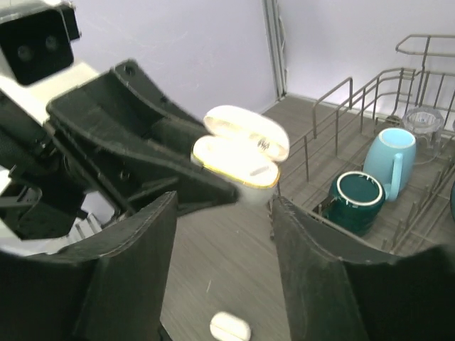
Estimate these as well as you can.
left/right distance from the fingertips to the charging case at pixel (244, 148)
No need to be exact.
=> 11 mm to the right
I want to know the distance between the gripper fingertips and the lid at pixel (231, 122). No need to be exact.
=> 44 mm
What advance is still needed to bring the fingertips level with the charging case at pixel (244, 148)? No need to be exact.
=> 25 mm
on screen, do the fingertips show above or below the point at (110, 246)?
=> above
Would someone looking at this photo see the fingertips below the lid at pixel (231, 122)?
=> yes
